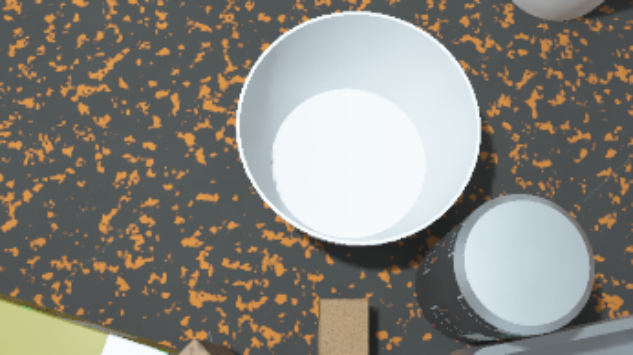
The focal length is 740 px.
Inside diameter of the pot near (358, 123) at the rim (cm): 12.9
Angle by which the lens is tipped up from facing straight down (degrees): 14
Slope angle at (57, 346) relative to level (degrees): 0
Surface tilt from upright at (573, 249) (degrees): 89
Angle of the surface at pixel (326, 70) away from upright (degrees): 13
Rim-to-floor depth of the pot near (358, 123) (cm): 7.8
